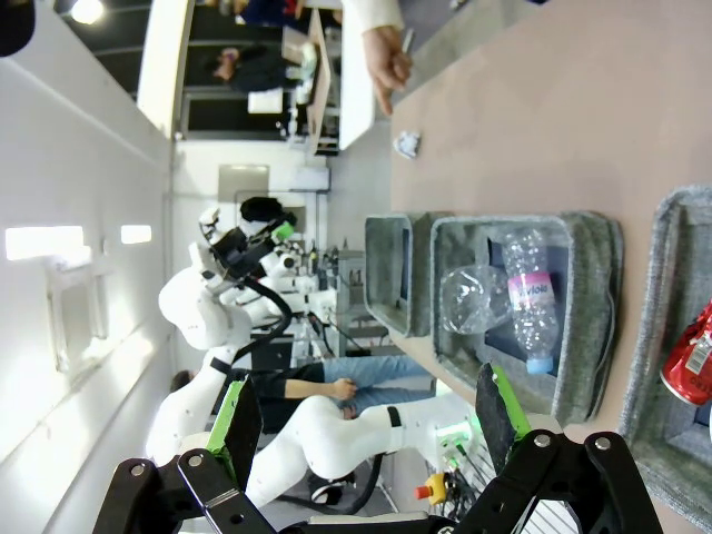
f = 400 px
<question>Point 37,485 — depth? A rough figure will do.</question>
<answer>Measured from the camera, point 37,485 is 154 centimeters away.</answer>
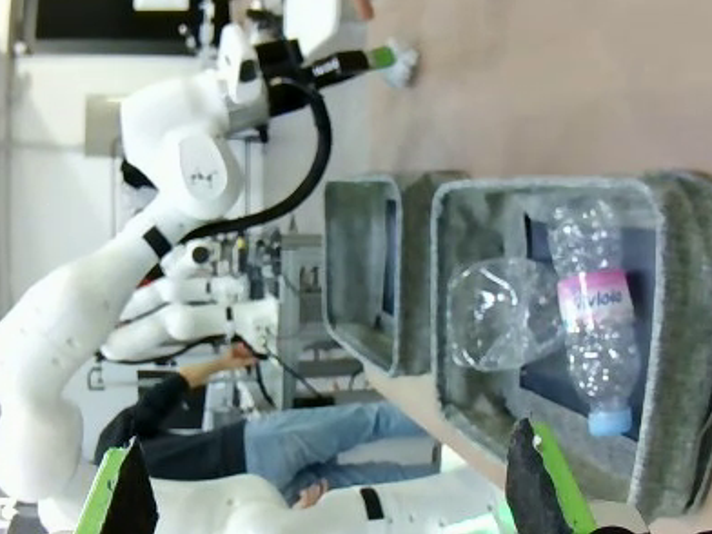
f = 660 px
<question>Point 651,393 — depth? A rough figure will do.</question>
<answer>Measured from the camera, point 651,393 is 35 centimeters away.</answer>
